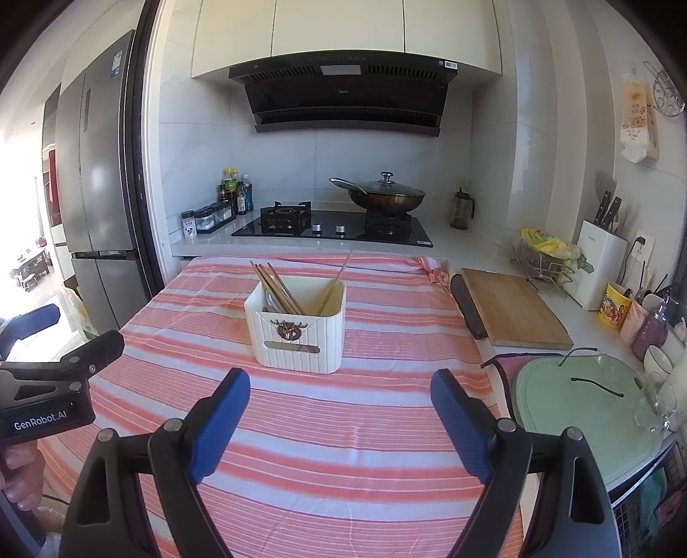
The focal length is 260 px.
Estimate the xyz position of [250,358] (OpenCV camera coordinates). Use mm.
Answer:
(-168, 118, 476)

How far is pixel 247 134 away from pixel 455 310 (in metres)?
1.310

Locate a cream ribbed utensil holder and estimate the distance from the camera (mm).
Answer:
(297, 333), 408 mm

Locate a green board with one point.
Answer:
(584, 399)

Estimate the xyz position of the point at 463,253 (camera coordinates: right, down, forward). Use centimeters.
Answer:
(43.3, -14.9, 83.8)

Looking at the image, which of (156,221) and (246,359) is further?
(156,221)

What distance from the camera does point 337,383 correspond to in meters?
0.435

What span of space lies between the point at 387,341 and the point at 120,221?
44.77 inches

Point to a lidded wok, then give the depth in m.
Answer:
(384, 195), 0.880 m

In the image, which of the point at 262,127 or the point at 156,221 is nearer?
the point at 156,221

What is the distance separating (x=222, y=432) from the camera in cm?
8.4

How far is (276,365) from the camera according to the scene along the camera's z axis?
0.456 metres

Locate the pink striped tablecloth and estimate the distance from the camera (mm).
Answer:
[344, 429], 355 mm

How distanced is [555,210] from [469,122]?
664 mm

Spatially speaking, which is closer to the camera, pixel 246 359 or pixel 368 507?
pixel 368 507

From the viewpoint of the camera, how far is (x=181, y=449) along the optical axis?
0.063 meters

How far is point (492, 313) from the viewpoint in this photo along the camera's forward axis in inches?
19.17

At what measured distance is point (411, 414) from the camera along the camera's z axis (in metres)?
0.376

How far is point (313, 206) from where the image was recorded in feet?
4.313

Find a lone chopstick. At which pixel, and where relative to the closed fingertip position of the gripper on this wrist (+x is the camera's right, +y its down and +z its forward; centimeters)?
(335, 282), offset (-0.8, -6.2, 36.0)

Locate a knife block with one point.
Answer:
[601, 262]

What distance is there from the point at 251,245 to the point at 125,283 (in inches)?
29.30

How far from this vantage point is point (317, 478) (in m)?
0.286
